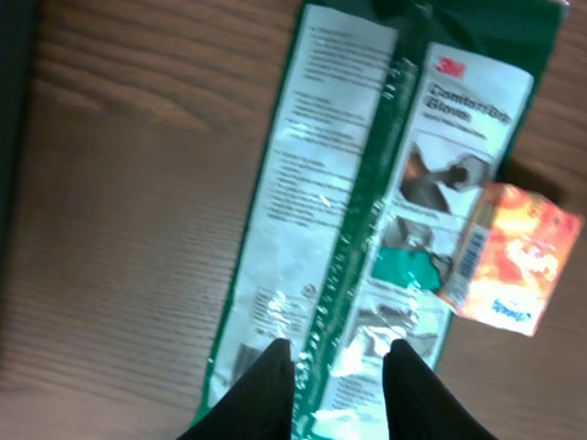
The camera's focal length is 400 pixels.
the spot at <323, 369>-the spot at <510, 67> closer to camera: spot at <510, 67>
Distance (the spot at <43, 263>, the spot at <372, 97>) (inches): 8.6
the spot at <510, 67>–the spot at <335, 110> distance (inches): 3.8
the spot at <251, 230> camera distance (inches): 9.1
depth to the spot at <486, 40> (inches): 8.0
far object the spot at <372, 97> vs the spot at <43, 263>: spot at <43, 263>
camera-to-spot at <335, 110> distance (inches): 8.4
